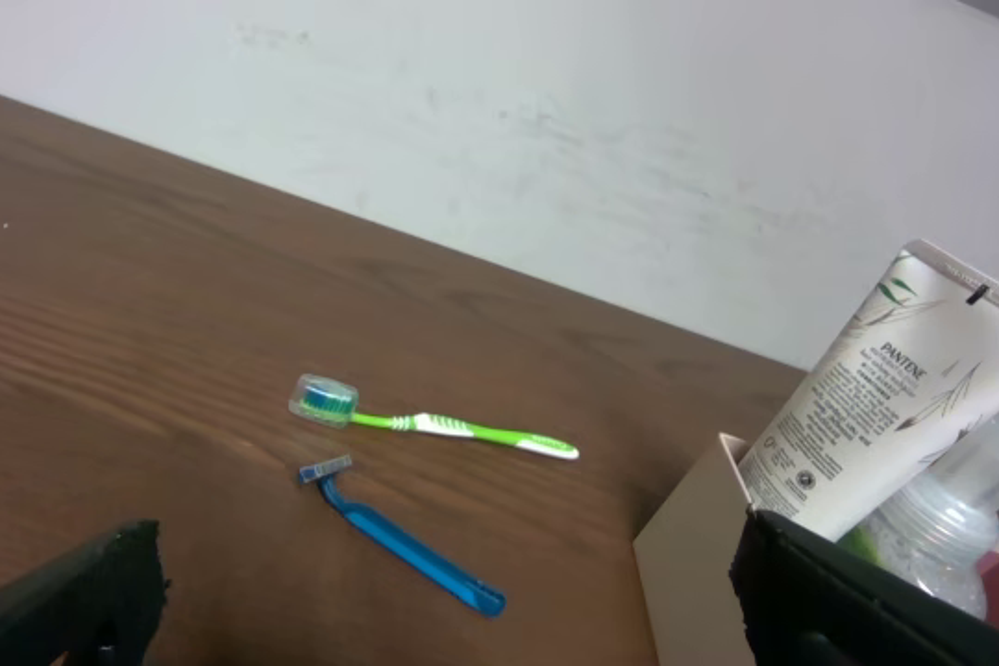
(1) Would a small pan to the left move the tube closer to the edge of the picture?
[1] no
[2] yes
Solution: 2
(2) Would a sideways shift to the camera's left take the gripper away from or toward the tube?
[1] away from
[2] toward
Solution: 1
